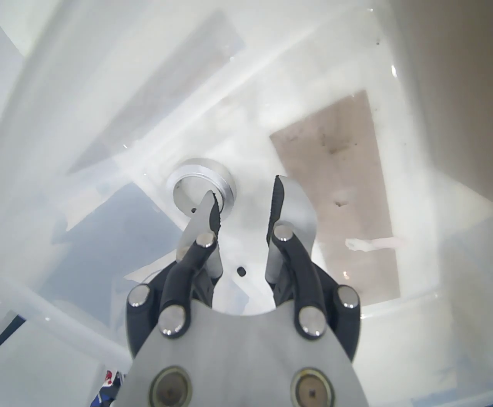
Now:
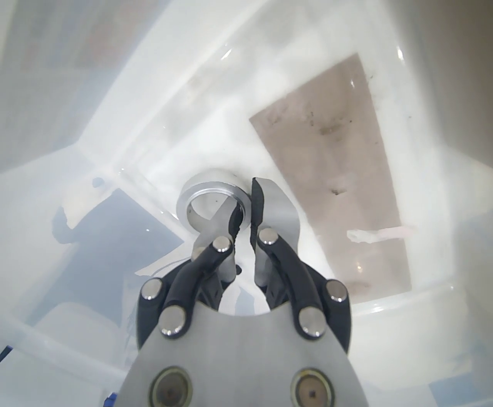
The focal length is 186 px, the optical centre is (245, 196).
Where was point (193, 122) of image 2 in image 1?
[220, 134]
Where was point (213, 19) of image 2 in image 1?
[250, 51]
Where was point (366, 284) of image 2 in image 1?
[359, 290]
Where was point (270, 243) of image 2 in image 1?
[285, 239]
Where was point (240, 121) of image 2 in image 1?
[262, 137]
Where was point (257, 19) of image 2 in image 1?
[286, 56]
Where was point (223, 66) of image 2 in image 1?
[253, 90]
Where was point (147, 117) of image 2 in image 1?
[179, 127]
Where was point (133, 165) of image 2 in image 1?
[159, 167]
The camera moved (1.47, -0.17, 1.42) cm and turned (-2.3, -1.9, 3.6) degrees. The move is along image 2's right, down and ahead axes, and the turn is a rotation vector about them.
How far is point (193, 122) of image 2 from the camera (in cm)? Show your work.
Same point in image 1: (220, 134)
Lens distortion: small
Without the rotation = (220, 134) rotated by (2.3, 1.9, -3.6) degrees = (222, 127)
Disparity in x = 222 - 193 = 29 px
Pixels from centre = 222 - 245 = -23 px
Depth = (focal length * move right - pixels from centre * move ahead) / disparity = (186 * 1.47 - (-23) * 1.42) / 29 = (273.42 - (-32.66)) / 29 = 306.08 / 29 = 10.6 cm
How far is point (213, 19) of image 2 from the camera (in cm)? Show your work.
Same point in image 1: (250, 51)
Lens distortion: too large to triangulate
Depth by eye: about 7.7 cm
